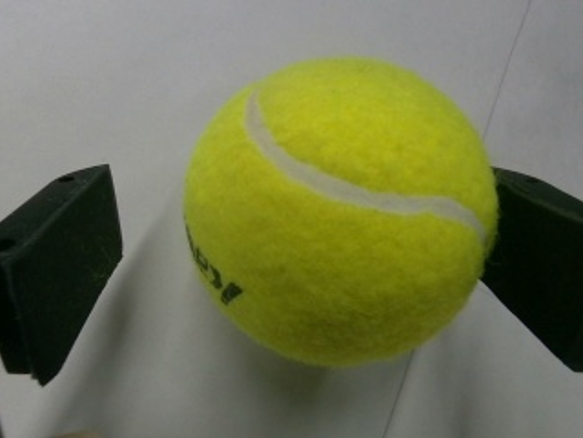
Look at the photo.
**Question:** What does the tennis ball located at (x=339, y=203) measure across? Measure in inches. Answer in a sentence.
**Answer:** The width across the tennis ball located at (x=339, y=203) works out to 2.1 in.

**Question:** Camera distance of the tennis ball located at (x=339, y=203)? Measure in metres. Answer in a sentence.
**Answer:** The tennis ball located at (x=339, y=203) has a depth from the camera of 0.060 m.

